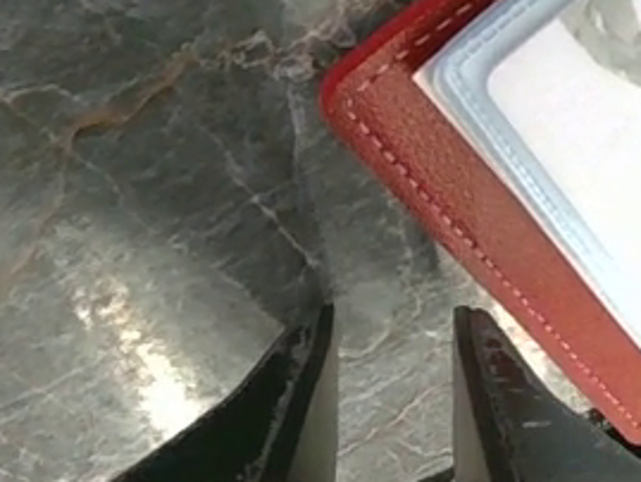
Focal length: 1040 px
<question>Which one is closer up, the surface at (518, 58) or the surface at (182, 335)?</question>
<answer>surface at (518, 58)</answer>
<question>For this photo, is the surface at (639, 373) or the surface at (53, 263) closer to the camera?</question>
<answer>surface at (53, 263)</answer>
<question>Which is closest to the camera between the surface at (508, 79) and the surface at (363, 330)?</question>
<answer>surface at (508, 79)</answer>
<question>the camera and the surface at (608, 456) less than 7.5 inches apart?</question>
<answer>Yes</answer>
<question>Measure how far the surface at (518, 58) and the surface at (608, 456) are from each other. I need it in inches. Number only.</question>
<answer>2.0</answer>
